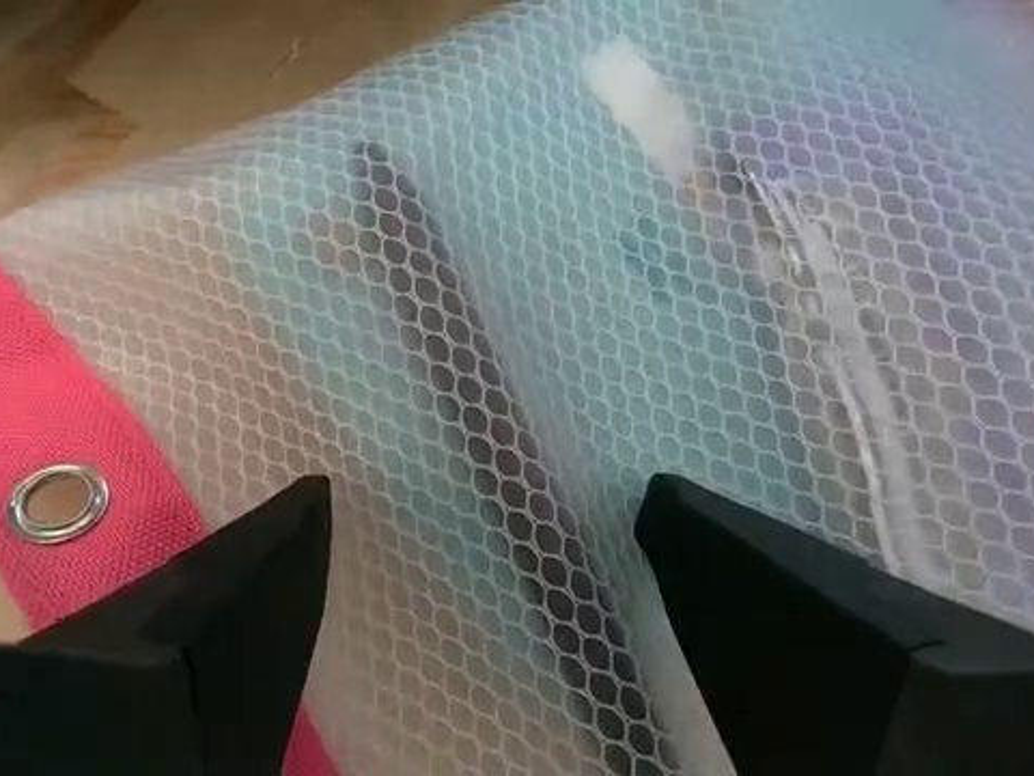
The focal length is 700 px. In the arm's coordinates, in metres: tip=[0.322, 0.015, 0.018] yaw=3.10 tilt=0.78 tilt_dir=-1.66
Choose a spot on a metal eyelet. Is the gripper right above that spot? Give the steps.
Metal eyelet: at (59, 501)
Where the gripper would land: (473, 526)
Gap right in the picture ≈ -0.070 m
Gap up in the picture ≈ 0.005 m
Picture right, in the arm's axes = (cos(yaw), sin(yaw)) = (cos(3.10), sin(3.10)) = (-0.999, 0.042)
Picture up, in the arm's axes = (-sin(yaw), cos(yaw)) = (-0.042, -0.999)
Move = gap right × picture right + gap up × picture up = -0.070 × (-0.999, 0.042) + 0.005 × (-0.042, -0.999) = (0.070, -0.008) m
New position = tip + move = (0.322, 0.015) + (0.070, -0.008) = (0.392, 0.007) m
Distance to move = √(0.070² + (-0.008)²) = 0.070 m
Lined up (within 0.02 m)? 0.070 ≥ 0.02, so no
